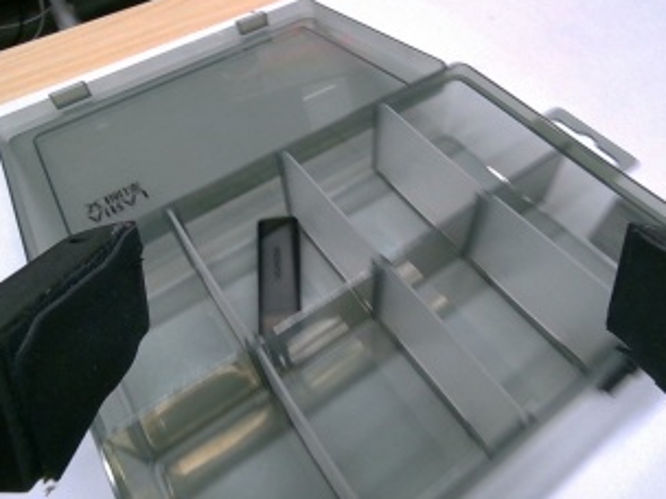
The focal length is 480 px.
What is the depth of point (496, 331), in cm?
18.3
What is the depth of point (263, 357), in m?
0.136
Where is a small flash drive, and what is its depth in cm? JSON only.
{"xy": [279, 274], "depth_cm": 19.2}
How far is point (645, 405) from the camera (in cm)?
16.7
